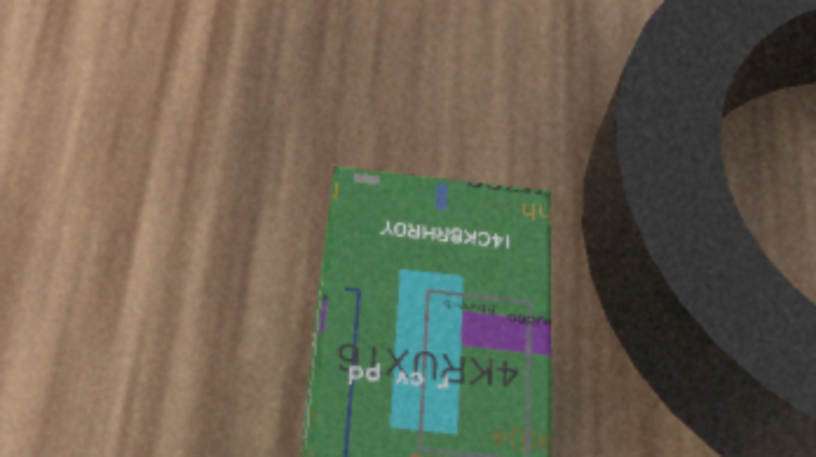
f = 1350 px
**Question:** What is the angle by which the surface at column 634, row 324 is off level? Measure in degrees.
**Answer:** ~90°.

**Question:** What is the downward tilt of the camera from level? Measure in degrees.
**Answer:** ~56°.

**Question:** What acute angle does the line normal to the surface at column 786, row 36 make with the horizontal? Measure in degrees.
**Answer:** ~1°.

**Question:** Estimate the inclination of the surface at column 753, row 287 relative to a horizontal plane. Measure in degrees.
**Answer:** ~0°.

